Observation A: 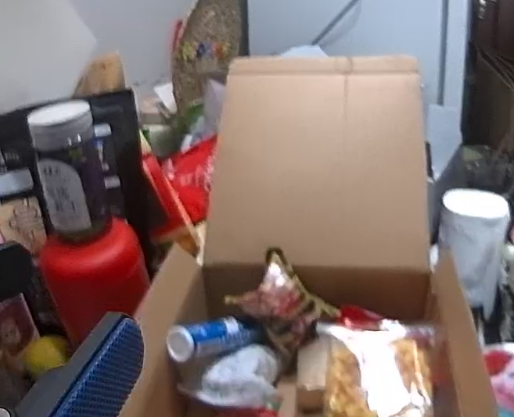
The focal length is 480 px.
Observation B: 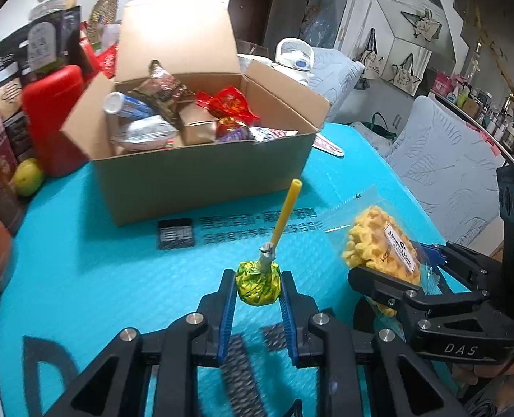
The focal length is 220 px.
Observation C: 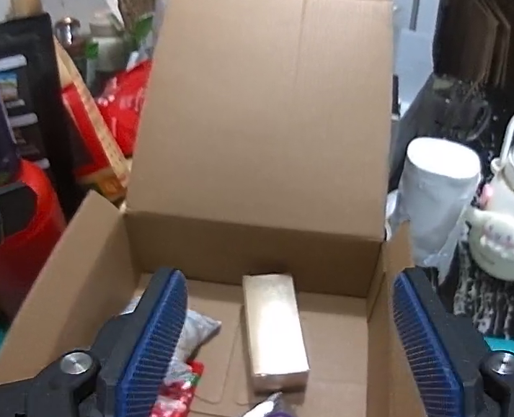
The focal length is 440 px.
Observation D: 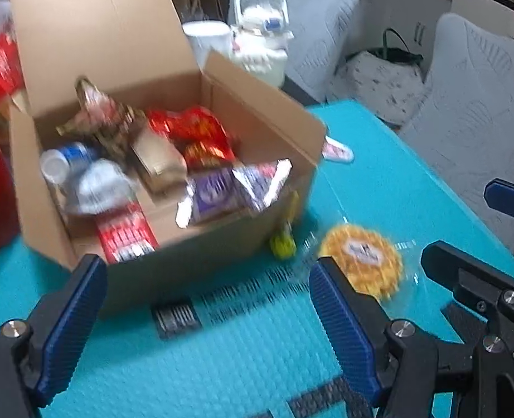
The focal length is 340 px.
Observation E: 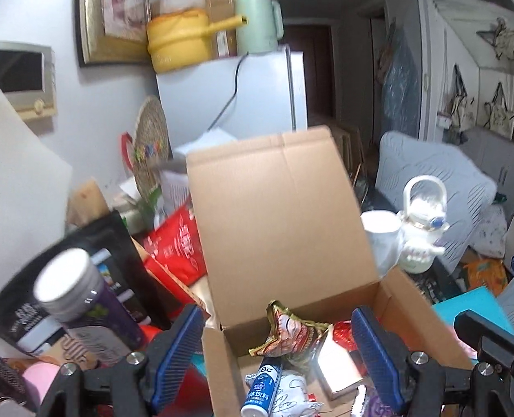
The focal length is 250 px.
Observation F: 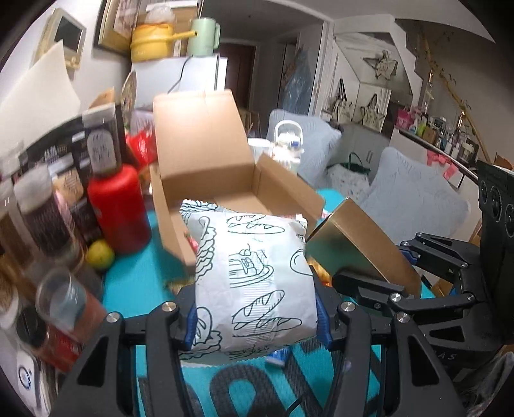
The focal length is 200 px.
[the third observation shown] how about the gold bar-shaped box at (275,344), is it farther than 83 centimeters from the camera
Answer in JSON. {"estimate": false}
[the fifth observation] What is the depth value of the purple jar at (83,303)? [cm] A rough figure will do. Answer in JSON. {"estimate_cm": 14}
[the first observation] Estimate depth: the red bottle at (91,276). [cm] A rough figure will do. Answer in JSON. {"estimate_cm": 41}
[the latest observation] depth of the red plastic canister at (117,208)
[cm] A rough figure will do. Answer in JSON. {"estimate_cm": 26}
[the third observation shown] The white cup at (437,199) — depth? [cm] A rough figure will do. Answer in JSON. {"estimate_cm": 41}
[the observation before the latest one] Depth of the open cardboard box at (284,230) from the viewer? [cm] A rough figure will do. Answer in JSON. {"estimate_cm": 33}
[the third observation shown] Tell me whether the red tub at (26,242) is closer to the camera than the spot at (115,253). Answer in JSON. {"estimate": true}
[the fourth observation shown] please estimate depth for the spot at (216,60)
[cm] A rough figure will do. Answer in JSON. {"estimate_cm": 40}
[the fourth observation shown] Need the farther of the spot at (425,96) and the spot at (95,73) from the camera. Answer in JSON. {"estimate": "spot at (425,96)"}
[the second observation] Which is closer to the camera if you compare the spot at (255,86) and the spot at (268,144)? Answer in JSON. {"estimate": "spot at (268,144)"}
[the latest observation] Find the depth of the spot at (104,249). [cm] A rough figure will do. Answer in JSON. {"estimate_cm": 27}
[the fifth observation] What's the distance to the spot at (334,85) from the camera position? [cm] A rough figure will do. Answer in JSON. {"estimate_cm": 323}
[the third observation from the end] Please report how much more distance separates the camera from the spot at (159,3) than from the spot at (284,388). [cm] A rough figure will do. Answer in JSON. {"estimate_cm": 15}
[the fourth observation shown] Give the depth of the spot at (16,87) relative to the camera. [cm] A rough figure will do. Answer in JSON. {"estimate_cm": 38}
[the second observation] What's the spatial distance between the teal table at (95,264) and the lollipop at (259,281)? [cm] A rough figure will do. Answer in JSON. {"estimate_cm": 17}
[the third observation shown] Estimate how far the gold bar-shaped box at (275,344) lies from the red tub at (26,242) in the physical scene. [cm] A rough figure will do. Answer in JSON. {"estimate_cm": 21}
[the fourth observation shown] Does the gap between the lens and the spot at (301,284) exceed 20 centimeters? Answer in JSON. {"estimate": true}
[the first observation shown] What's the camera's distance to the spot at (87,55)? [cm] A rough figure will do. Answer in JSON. {"estimate_cm": 66}
